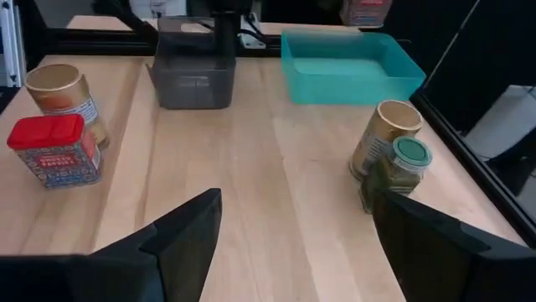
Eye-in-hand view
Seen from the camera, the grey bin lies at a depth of 41.6 cm.
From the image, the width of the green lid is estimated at 4.2 cm.
